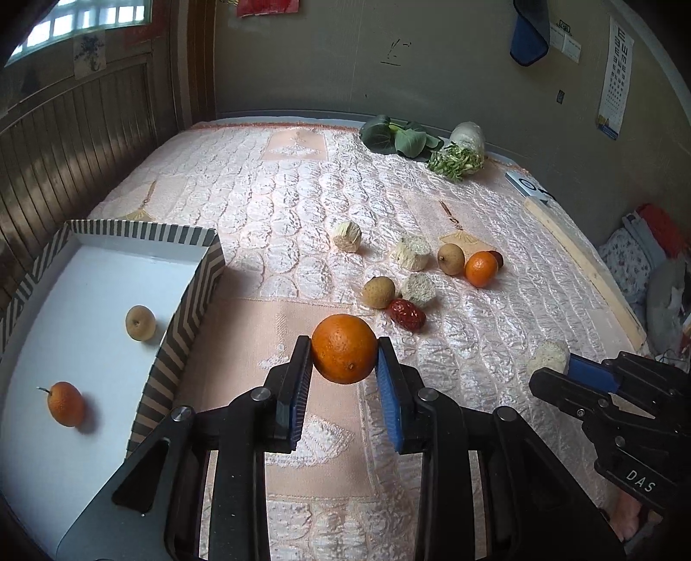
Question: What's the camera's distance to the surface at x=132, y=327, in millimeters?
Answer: 135

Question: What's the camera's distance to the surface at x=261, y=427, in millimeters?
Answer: 71

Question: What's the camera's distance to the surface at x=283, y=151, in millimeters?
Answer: 368

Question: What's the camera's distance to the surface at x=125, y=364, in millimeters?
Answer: 135

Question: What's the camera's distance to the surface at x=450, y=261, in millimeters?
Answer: 221

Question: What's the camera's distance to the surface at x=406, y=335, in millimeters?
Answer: 184

